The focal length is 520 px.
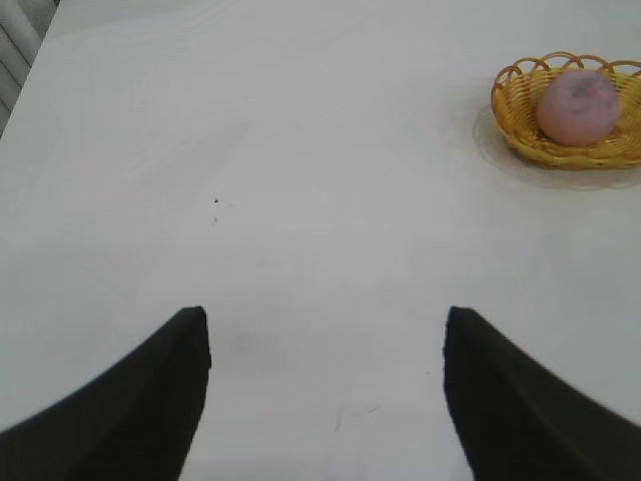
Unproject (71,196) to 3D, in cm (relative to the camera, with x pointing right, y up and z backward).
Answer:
(-19.1, 2.3, -39.0)

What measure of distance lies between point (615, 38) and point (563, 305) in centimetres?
30.9

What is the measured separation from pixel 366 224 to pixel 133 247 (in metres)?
0.164

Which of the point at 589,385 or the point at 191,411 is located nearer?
the point at 191,411

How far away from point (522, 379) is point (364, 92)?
39.5 centimetres

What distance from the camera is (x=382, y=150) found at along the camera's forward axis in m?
0.414

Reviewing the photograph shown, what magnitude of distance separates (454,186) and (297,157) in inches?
4.84

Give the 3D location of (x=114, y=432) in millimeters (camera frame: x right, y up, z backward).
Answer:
(-30, -29, -73)

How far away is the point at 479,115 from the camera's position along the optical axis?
1.432 ft

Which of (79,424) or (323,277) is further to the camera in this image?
(323,277)

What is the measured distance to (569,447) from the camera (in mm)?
68

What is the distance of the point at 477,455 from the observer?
0.335ft

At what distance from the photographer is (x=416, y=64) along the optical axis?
0.479 m

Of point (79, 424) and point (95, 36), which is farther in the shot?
point (95, 36)

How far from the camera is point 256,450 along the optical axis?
0.927 ft

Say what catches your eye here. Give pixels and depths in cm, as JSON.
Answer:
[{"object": "peach", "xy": [577, 105], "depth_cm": 37.8}, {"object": "basket", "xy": [516, 113], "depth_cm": 40.8}]

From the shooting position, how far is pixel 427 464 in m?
0.276

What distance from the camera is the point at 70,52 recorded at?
496 mm
